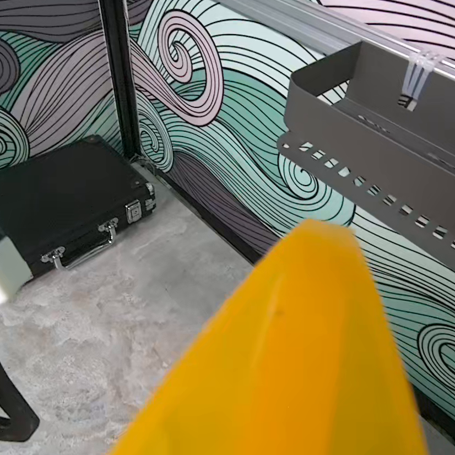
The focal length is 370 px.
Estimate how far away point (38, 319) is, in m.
0.550
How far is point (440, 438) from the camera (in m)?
0.082
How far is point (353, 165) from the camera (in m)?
0.273
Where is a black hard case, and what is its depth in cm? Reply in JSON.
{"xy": [51, 199], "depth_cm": 63.0}
